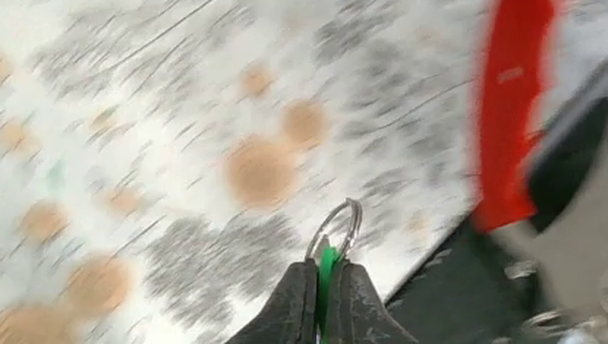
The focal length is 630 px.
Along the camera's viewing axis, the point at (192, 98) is 35 centimetres out.
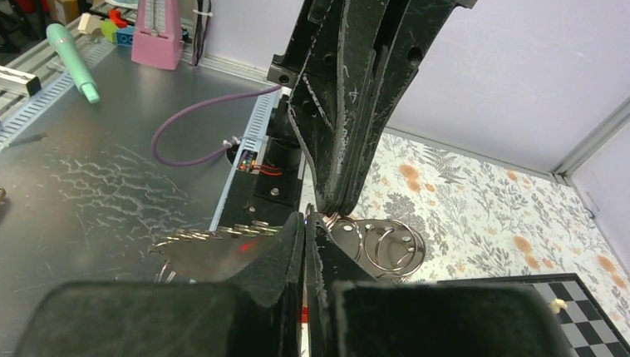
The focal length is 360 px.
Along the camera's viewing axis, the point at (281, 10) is 78 centimetres out.
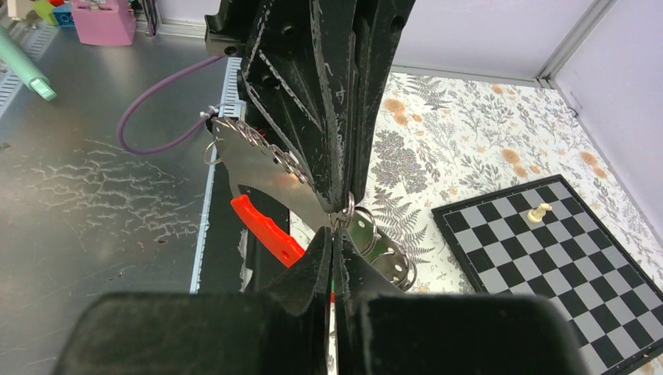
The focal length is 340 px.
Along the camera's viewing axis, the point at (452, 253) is 55 centimetres out.
